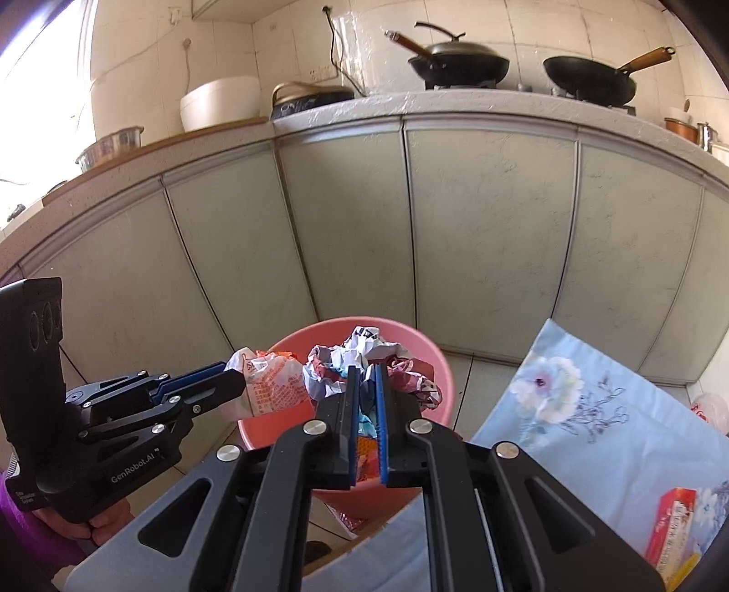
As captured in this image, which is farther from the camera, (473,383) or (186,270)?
(473,383)

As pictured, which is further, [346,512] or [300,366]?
[346,512]

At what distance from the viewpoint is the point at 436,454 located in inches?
2.58

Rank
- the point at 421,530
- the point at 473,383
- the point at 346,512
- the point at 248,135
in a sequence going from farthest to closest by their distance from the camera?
the point at 473,383 > the point at 248,135 > the point at 346,512 > the point at 421,530

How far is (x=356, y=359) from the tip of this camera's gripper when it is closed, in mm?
11

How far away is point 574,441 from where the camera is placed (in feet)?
0.581

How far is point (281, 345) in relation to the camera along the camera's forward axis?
1.096 ft

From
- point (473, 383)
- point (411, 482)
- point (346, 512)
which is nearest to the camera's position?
point (411, 482)

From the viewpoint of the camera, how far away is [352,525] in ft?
1.065

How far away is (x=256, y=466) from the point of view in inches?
2.64

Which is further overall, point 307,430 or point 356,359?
point 356,359

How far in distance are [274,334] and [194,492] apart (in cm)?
83.0

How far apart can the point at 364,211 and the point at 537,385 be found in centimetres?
60.2

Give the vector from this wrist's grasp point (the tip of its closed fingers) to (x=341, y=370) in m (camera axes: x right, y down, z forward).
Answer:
(-0.013, -0.002, 0.008)

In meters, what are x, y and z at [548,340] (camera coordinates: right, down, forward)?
(0.206, 0.045, 0.266)

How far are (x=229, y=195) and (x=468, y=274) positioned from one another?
2.080 feet

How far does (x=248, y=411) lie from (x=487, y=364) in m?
0.840

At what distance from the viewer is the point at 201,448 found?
60.4 cm

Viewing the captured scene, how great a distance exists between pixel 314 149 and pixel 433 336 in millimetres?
652

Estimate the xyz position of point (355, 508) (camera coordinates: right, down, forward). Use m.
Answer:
(-0.011, 0.242, 0.261)

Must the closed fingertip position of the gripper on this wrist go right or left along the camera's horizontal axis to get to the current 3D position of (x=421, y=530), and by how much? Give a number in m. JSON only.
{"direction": "right", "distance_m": 0.039}

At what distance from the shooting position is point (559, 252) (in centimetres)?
53.6

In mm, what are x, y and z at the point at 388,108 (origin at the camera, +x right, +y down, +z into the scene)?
(51, -424, 515)

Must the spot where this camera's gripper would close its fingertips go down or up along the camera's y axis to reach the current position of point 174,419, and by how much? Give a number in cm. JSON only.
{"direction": "down", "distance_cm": 2.3}

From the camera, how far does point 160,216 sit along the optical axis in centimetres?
44.5

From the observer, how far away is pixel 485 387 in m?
0.777

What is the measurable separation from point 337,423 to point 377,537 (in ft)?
0.469
